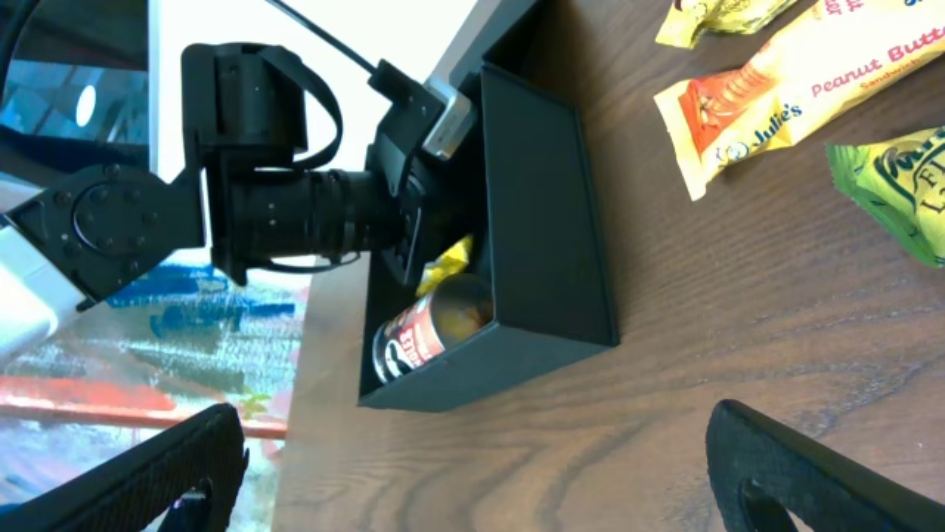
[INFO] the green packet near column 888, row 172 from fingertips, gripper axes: right by 126mm, up by 37mm, forward by 70mm
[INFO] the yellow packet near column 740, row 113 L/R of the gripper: right
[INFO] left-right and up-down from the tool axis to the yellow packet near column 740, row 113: right by 115mm, up by 45mm
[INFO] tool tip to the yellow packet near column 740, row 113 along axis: 140mm
